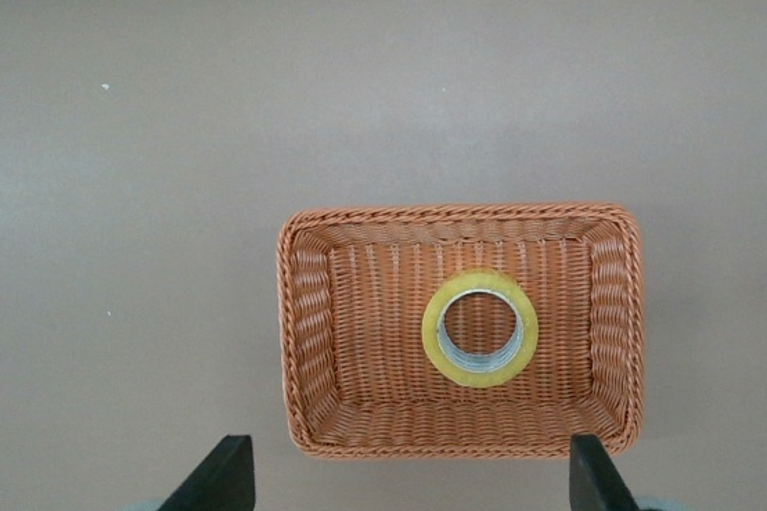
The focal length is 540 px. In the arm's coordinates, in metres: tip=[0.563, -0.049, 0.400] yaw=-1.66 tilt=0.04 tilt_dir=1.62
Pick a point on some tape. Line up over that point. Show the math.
Tape: pixel (478, 328)
Spot straight below the gripper: (455, 267)
Error right in the picture ~ 0.023 m
Error up in the picture ~ -0.064 m
Picture right, in the arm's axes = (cos(yaw), sin(yaw)) = (cos(-1.66), sin(-1.66)) = (-0.089, -0.996)
Picture up, in the arm's axes = (-sin(yaw), cos(yaw)) = (0.996, -0.089)
Move = error right * picture right + error up * picture up = 0.023 * (-0.089, -0.996) + (-0.064) * (0.996, -0.089) = (-0.066, -0.017) m
Target = tip + move = (0.563, -0.049) + (-0.066, -0.017) = (0.497, -0.066) m
Length of the move = sqrt((-0.066)**2 + (-0.017)**2) = 0.068 m
Already lined up (within 0.02 m)? 0.068 >= 0.02, so no
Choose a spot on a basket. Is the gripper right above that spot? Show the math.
Basket: pixel (457, 215)
Spot straight below the gripper: (455, 267)
Error right in the picture ~ 0.005 m
Error up in the picture ~ 0.057 m
Picture right, in the arm's axes = (cos(yaw), sin(yaw)) = (cos(-1.66), sin(-1.66)) = (-0.089, -0.996)
Picture up, in the arm's axes = (-sin(yaw), cos(yaw)) = (0.996, -0.089)
Move = error right * picture right + error up * picture up = 0.005 * (-0.089, -0.996) + 0.057 * (0.996, -0.089) = (0.056, -0.010) m
Target = tip + move = (0.563, -0.049) + (0.056, -0.010) = (0.619, -0.059) m
Length of the move = sqrt(0.056**2 + (-0.010)**2) = 0.057 m
Lined up (within 0.02 m)? 0.057 >= 0.02, so no
